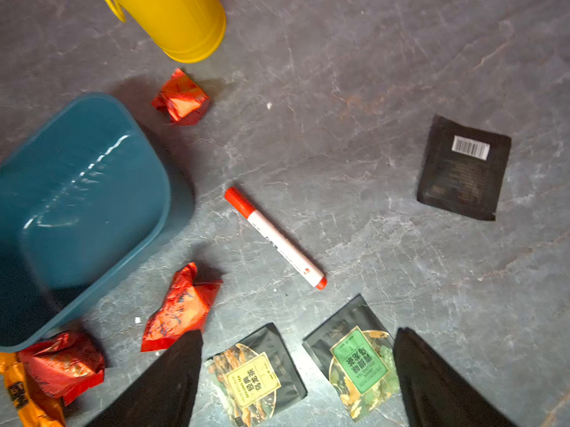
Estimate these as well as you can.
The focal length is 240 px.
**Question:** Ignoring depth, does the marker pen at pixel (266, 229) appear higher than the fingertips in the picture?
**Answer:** yes

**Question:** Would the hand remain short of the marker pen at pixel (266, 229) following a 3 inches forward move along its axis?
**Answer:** yes

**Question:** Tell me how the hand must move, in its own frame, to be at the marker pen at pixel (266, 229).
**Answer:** 1.3 inches to the left, 1.9 inches down, 6.4 inches forward

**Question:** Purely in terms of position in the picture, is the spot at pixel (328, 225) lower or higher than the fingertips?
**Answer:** higher

